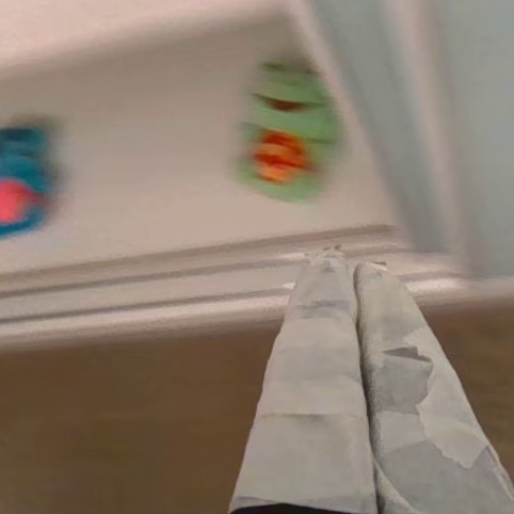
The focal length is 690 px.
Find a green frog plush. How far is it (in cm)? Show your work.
Pixel: (294, 123)
Edges: (247, 121), (339, 142)
Apparent size = sqrt((339 - 247)^2 + (142 - 121)^2) = 94 px
Real size: about 12.4 cm
Distance from the camera = focal length * real size / apparent size = 690 * 12.4 / 94 = 91.0 cm
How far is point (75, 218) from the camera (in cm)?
103.4
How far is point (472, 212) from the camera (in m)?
0.624
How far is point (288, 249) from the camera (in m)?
0.935
